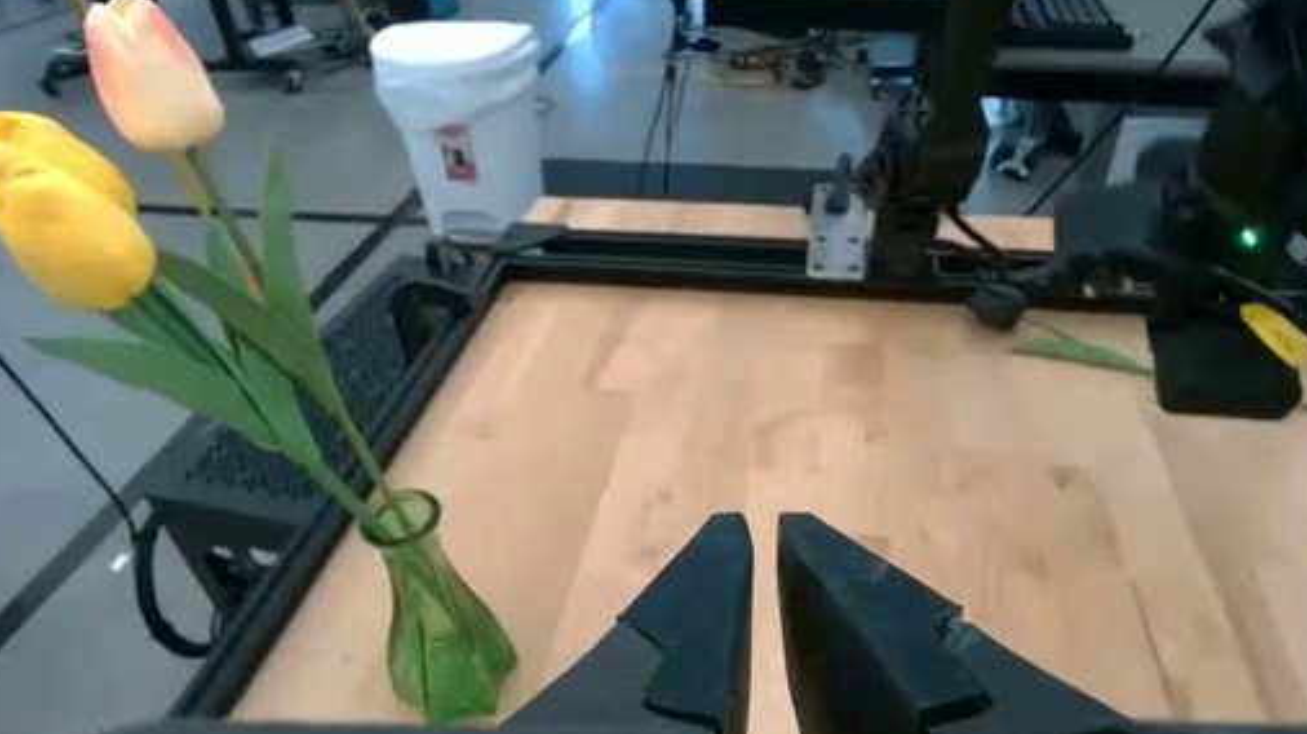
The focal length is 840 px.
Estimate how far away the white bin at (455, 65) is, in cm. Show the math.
Actual span ≈ 40.1 cm
Edges: (400, 133), (535, 130)
Span in pixels = √((535 - 400)² + (133 - 130)²) = 135 px
Depth = focal length · actual span / span in pixels = 840 · 40.1 / 135 = 249.5 cm
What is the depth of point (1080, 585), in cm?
49.5
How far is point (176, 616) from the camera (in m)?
1.488
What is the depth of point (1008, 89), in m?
1.114
